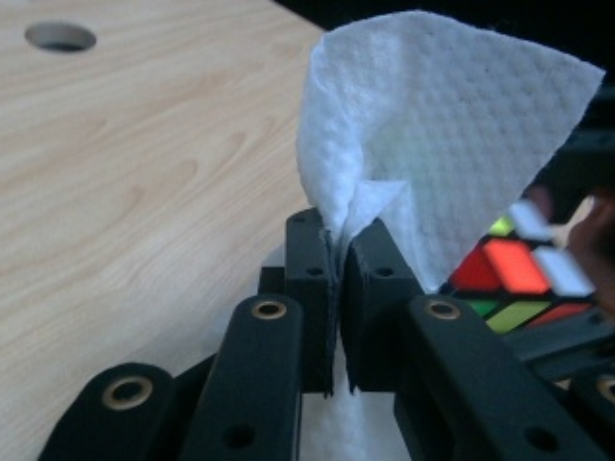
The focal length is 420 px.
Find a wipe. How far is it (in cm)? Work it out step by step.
Position in the image: (442, 108)
Edge pixels: (304, 90), (525, 184)
Size in pixels = √((525 − 304)² + (184 − 90)²) = 240 px
True size ≈ 5.6 cm
Depth = focal length × true size ÷ size in pixels = 420 × 5.6 ÷ 240 = 9.8 cm
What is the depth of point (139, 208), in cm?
23.0
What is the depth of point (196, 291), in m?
0.21
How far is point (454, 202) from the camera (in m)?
0.10
